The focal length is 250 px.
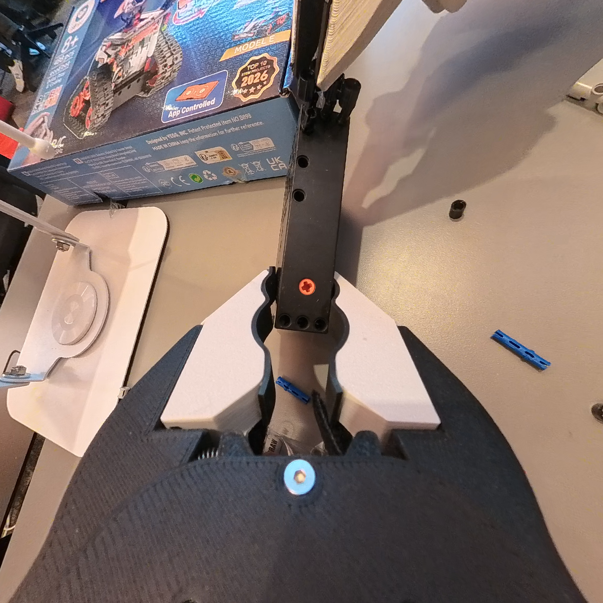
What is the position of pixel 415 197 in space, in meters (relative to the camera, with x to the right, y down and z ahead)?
(0.072, -0.066, 0.160)

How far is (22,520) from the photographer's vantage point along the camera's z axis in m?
0.22

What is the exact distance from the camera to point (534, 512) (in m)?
0.05

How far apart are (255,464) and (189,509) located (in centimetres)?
1.3

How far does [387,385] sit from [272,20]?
0.708ft

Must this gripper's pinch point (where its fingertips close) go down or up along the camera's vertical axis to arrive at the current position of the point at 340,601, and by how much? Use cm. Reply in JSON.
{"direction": "down", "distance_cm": 5.8}

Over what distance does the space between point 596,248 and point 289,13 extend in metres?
0.21

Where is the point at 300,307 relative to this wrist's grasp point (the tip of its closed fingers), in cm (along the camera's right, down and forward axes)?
(0.0, 1.8, -3.9)

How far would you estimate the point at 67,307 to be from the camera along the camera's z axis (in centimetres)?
24.8

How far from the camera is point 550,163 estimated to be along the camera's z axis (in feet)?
0.45

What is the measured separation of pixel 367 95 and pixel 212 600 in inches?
10.12

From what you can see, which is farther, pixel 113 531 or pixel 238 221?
pixel 238 221

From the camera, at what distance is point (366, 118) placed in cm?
18.5

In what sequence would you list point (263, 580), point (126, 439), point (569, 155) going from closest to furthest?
point (263, 580), point (126, 439), point (569, 155)

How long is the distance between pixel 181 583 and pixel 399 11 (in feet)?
1.06

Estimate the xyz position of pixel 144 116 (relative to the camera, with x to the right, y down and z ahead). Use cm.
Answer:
(-11.3, -13.4, 18.3)

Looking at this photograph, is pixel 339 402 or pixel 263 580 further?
pixel 339 402

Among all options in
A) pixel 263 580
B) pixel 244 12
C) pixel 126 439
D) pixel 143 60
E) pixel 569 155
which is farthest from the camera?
pixel 143 60

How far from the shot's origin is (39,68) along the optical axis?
2.53 meters

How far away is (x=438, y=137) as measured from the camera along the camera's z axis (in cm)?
16.3

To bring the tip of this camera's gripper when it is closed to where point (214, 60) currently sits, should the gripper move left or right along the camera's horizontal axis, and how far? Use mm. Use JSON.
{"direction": "left", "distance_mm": 57}

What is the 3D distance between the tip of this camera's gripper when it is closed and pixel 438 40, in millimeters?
196

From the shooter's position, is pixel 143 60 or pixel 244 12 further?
pixel 143 60

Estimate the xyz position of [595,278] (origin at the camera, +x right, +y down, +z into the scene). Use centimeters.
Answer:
(13.9, -1.1, 12.0)

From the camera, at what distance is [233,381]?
0.07 metres

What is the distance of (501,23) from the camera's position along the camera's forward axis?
164 mm

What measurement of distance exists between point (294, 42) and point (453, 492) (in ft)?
0.48
